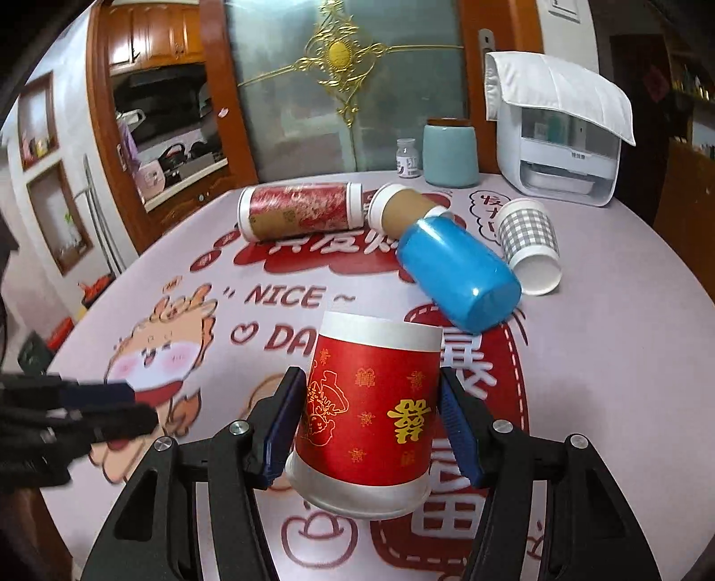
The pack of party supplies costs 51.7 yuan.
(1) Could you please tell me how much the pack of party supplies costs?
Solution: 51.7 yuan
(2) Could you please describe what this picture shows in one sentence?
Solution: A gripper holds an upside-down red and white paper cup over a table with a printed cartoon cover, with several other cups lying behind it and a kitchen visible through a doorway.
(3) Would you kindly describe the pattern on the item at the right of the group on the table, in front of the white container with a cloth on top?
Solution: Grey and white checks
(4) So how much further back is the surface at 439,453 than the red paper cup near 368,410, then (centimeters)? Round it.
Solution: 6
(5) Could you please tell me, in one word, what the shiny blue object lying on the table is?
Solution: Cup
